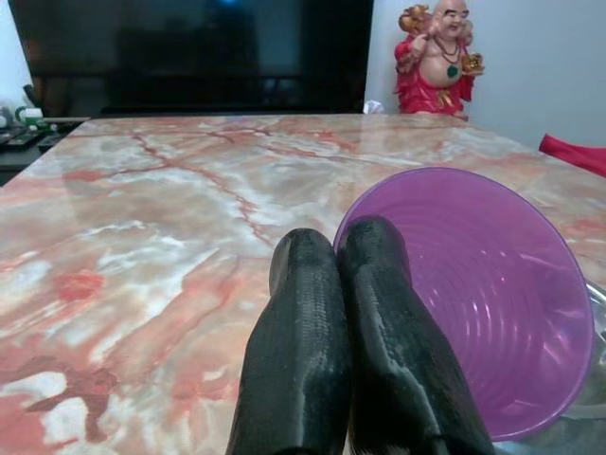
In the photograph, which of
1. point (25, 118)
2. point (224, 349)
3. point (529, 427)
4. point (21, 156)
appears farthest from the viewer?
point (25, 118)

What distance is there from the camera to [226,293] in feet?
1.03

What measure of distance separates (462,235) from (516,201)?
0.02 meters

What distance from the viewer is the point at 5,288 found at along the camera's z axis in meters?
0.31

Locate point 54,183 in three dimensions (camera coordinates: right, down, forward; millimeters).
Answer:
(-340, -58, 513)

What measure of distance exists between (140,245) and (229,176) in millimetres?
202

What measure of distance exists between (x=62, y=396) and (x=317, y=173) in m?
0.42

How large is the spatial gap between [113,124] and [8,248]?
0.51 metres

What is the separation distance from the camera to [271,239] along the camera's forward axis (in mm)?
395

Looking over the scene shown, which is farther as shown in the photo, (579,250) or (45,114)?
(45,114)

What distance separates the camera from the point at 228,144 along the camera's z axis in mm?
692

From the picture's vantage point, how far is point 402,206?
13.1cm

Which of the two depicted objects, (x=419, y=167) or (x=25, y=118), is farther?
(x=25, y=118)

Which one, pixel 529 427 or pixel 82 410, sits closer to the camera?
pixel 529 427

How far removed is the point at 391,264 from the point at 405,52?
4.458 ft

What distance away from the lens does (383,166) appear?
0.61 metres

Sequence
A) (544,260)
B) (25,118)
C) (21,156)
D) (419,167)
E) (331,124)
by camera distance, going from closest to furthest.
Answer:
(544,260)
(419,167)
(331,124)
(21,156)
(25,118)

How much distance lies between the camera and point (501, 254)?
0.13 m

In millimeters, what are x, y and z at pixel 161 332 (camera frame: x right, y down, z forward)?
(-104, 76, 274)

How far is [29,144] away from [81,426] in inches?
47.45

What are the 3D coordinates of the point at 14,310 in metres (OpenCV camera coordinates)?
(-0.223, 0.064, 0.290)

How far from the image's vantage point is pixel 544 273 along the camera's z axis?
125 millimetres

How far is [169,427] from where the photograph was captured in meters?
0.21
